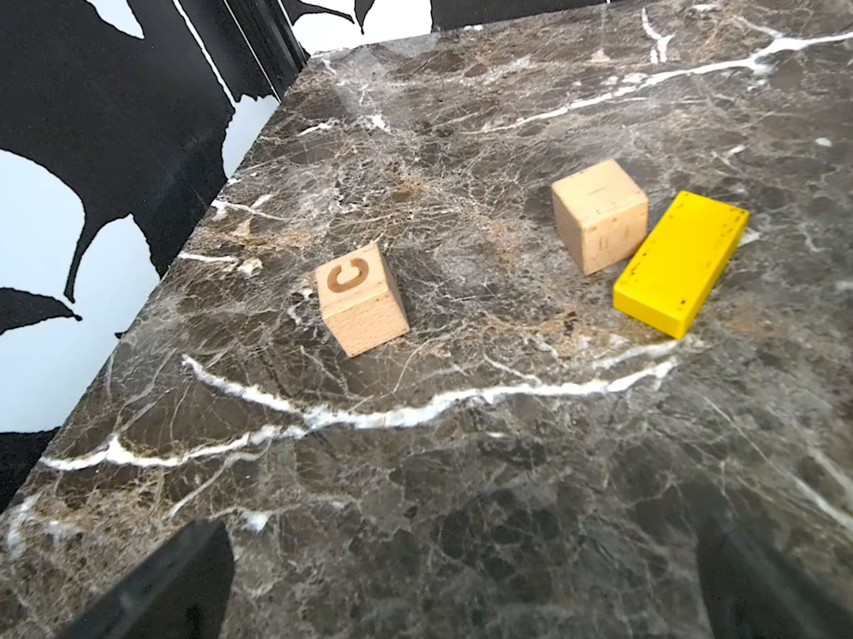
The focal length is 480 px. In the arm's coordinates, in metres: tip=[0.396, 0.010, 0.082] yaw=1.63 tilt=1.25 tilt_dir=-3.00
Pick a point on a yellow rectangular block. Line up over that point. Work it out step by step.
Yellow rectangular block: pixel (677, 266)
Where the gripper would land: (514, 614)
Gap right in the image ≈ 0.074 m
Gap up in the image ≈ 0.099 m
Image right, in the arm's axes = (cos(yaw), sin(yaw)) = (cos(1.63), sin(1.63)) = (-0.059, 0.998)
Image up, in the arm's axes = (-sin(yaw), cos(yaw)) = (-0.998, -0.059)
Move = gap right × image right + gap up × image up = 0.074 × (-0.059, 0.998) + 0.099 × (-0.998, -0.059) = (-0.103, 0.068) m
New position = tip + move = (0.396, 0.010) + (-0.103, 0.068) = (0.293, 0.078) m
Distance to move = √((-0.103)² + 0.068²) = 0.123 m
Lined up to begin with (within 0.02 m)? 0.123 ≥ 0.02, so no
